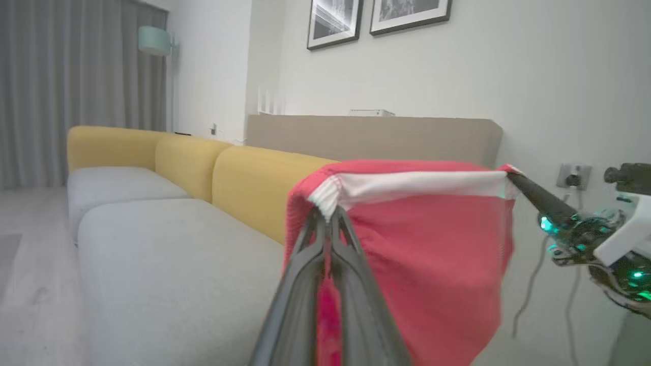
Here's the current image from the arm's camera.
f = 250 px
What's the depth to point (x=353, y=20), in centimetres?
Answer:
138.1 cm
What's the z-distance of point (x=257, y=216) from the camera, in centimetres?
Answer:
115.0 cm
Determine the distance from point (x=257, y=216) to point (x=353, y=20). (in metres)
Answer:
1.207 m
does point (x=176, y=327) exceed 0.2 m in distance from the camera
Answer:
yes
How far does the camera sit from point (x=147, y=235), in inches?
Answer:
32.9 in
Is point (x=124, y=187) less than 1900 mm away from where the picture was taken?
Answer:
yes
